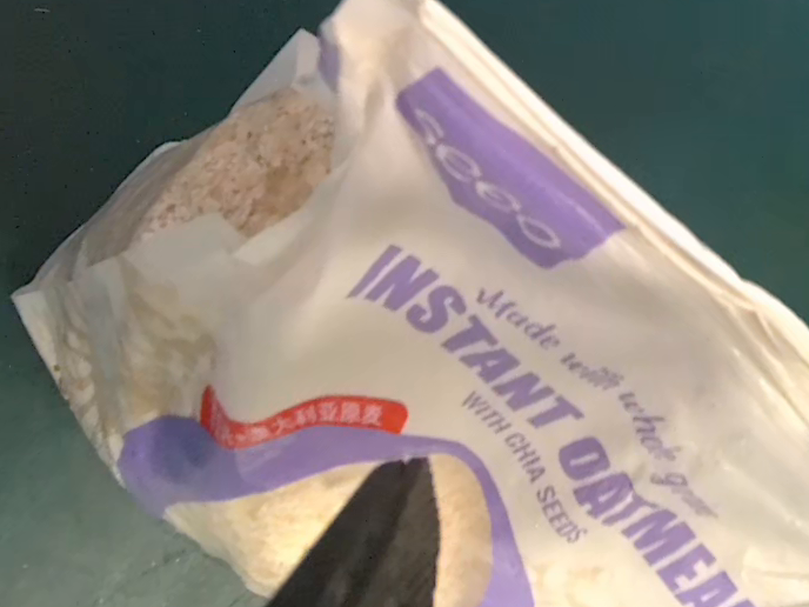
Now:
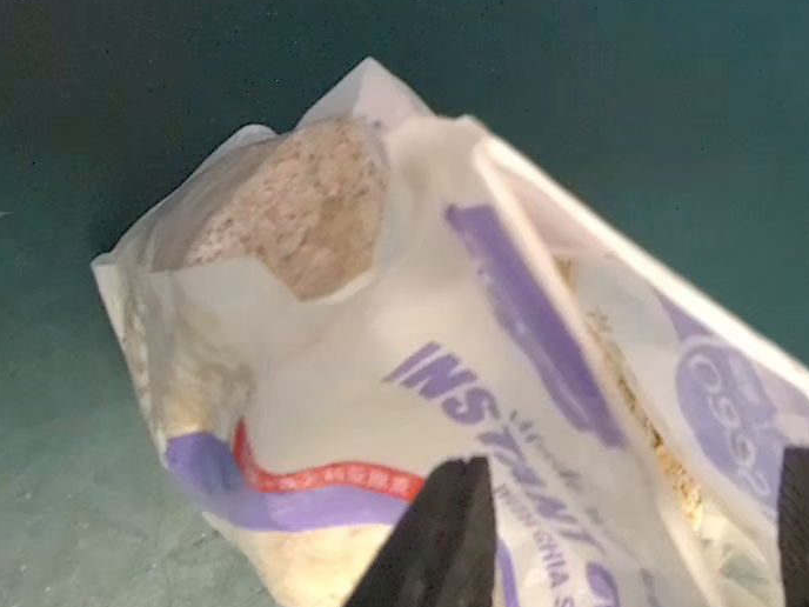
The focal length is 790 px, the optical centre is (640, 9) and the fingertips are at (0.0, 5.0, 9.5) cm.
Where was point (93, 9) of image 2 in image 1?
[3, 36]
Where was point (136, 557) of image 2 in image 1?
[82, 593]
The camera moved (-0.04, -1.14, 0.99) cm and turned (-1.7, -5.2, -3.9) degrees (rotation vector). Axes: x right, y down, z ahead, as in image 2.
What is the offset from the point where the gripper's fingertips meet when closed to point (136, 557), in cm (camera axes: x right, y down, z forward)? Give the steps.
In image 1: (82, 593)
Lens distortion: small
With the camera's turn undone = (82, 593) rotated by (1.7, 5.2, 3.9) degrees = (159, 492)
Disparity in y = 492 - 557 = -65 px
Pixels from centre = 492 - 9 = 483 px
Depth = (focal length · move down - pixels from centre · move ahead) / disparity = (790 · (-1.14) - 483 · 0.99) / (-65) = (-900.6 - 478.17) / (-65) = -1378.77 / (-65) = 21.2 cm
Right of the camera ≈ -13.6 cm
Down from the camera ≈ 13.7 cm
From the fingertips = (right, down, depth) - fingertips = (-13.6, 13.7, 21.2) - (0.0, 5.0, 9.5) = (-13.6, 8.7, 11.7) cm
Between the fingers? no
